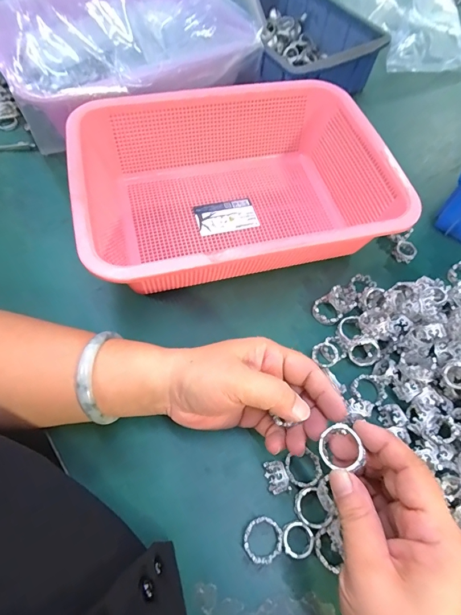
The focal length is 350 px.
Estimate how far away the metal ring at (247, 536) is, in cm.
25.5
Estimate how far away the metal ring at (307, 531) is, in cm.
25.3
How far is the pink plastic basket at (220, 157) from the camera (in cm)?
36.4
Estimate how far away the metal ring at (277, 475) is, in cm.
27.1
